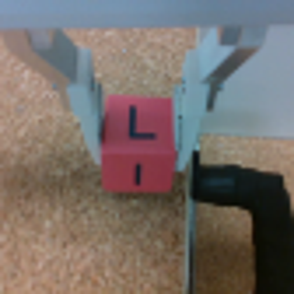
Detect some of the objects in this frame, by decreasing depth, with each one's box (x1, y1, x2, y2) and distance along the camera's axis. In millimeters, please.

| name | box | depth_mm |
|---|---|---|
| white board | [200, 24, 294, 140] | 433 |
| black pan handle | [189, 150, 294, 294] | 265 |

